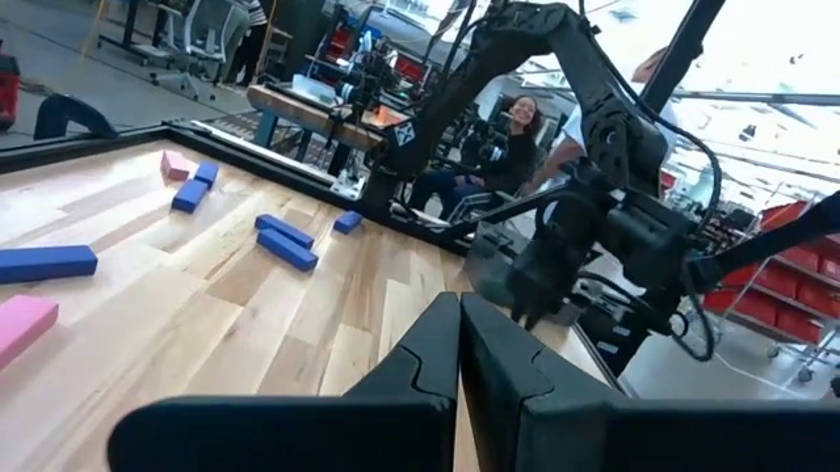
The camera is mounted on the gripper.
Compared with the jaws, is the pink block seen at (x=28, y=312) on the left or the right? Left.
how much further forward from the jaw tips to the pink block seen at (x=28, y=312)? ~0.142 m.
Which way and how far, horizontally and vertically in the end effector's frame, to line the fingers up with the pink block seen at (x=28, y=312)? Left by 0.265 m and down by 0.082 m.
